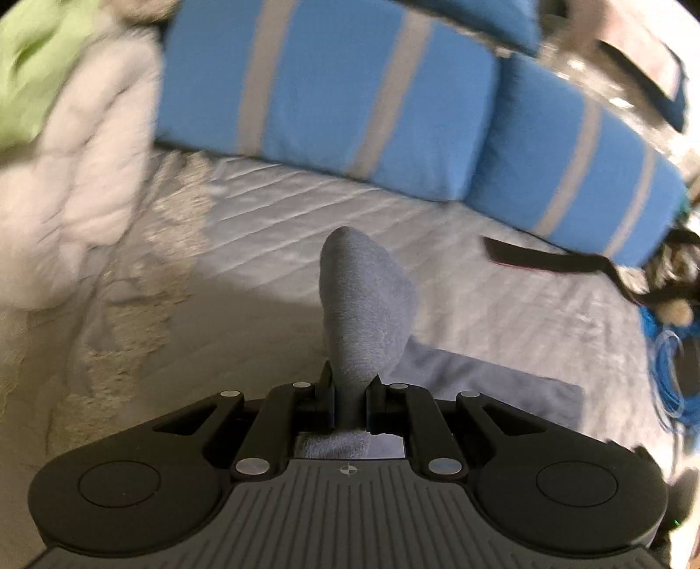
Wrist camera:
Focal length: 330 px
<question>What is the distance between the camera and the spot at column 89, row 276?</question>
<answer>The depth is 13.7 in.</answer>
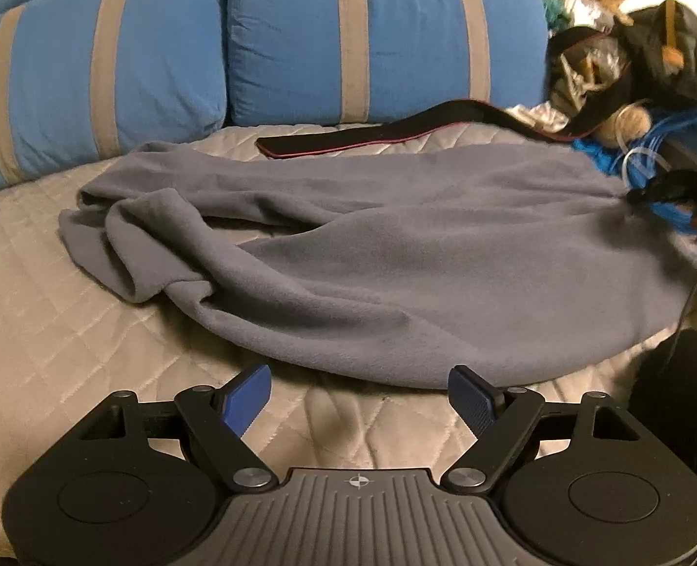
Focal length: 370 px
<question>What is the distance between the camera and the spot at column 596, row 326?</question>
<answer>The depth is 9.1 in.</answer>
